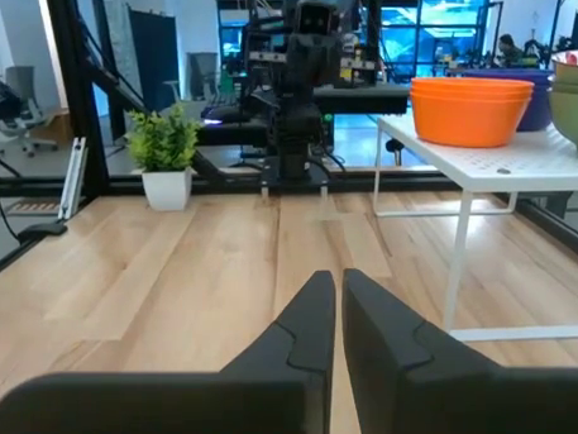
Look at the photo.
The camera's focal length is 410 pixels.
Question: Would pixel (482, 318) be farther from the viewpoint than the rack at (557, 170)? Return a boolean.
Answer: true

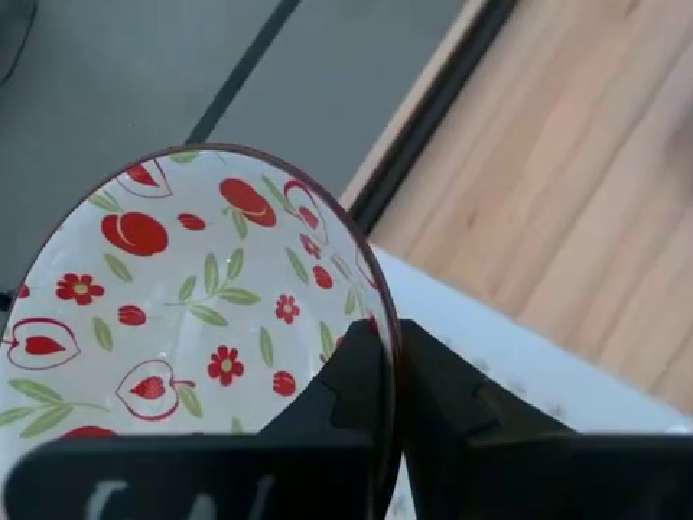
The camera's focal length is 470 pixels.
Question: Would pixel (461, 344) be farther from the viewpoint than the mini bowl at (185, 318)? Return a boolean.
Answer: true

